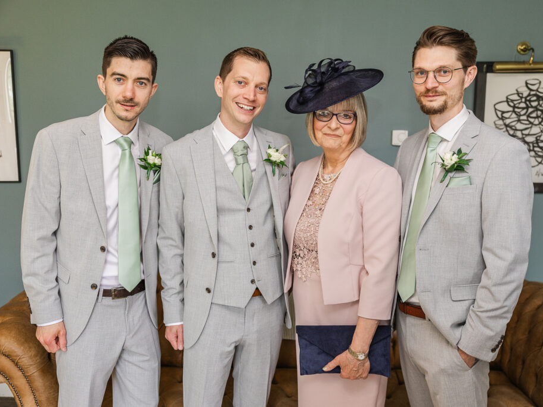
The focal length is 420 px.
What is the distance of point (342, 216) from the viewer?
5.84 feet

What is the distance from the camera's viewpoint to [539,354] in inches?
84.4

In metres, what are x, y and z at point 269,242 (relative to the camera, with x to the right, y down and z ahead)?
(-0.01, 0.18, 1.95)

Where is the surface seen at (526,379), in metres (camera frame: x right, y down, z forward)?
(1.36, 0.94, 2.20)

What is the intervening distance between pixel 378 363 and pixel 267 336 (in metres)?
0.51

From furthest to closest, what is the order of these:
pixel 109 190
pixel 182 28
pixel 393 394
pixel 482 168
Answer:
pixel 182 28 → pixel 393 394 → pixel 109 190 → pixel 482 168

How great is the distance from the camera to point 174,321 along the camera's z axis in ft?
6.50

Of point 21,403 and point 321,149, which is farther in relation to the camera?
point 321,149

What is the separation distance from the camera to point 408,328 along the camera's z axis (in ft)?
5.81

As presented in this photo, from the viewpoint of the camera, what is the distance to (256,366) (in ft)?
6.40

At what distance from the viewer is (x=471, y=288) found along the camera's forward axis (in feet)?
5.33

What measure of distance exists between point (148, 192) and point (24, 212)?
515 mm

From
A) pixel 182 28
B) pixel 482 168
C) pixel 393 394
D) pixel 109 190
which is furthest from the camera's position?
pixel 182 28

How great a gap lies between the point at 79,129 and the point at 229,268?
91 cm

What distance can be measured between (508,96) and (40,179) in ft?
9.27

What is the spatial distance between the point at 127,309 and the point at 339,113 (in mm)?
1307

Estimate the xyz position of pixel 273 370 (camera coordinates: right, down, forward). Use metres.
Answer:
(0.01, 0.82, 2.05)

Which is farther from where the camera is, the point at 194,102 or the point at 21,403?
the point at 194,102

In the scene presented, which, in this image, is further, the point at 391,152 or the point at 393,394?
the point at 391,152

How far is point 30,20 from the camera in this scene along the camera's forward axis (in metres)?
2.87

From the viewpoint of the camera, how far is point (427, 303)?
1.65 metres

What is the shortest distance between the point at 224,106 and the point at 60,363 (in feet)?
4.53

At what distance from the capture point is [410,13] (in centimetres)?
279
